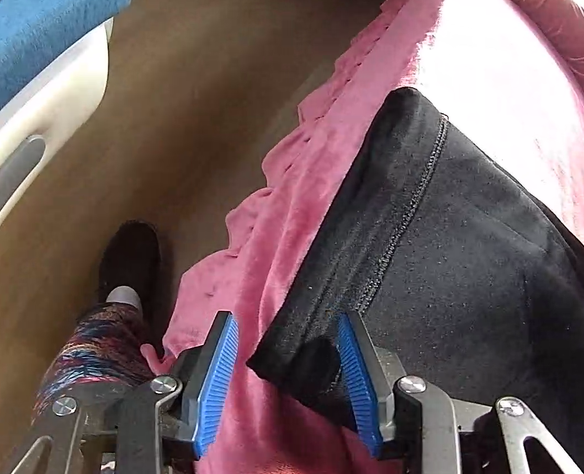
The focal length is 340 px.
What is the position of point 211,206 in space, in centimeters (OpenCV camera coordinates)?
(-15.2, -5.7, 63.1)

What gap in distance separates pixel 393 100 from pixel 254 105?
593 mm

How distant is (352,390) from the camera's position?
92 mm

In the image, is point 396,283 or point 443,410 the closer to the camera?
point 443,410

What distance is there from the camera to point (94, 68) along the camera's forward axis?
15.87 inches

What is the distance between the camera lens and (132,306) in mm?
460

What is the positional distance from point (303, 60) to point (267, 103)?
20.8 cm

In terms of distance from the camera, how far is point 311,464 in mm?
128

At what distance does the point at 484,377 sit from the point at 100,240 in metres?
0.590

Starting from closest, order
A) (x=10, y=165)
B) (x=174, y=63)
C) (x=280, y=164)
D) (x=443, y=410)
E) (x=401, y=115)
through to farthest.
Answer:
(x=443, y=410)
(x=401, y=115)
(x=10, y=165)
(x=280, y=164)
(x=174, y=63)

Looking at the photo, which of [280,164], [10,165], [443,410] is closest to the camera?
[443,410]

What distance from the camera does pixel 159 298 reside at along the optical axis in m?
0.550

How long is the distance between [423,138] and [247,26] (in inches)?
32.52

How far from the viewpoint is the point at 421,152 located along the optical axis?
0.598 ft

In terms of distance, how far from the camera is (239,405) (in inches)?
5.56

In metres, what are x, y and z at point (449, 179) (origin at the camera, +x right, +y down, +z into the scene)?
(0.093, -0.033, 0.184)

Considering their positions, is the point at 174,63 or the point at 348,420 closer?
the point at 348,420

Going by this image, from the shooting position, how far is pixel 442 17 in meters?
0.341

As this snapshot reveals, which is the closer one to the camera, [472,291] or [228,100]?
[472,291]

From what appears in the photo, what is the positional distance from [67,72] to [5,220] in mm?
328

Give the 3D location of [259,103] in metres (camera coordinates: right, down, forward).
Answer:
(-0.074, -0.306, 0.738)

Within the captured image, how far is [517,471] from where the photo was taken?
43mm

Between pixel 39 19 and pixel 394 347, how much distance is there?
43.4 centimetres
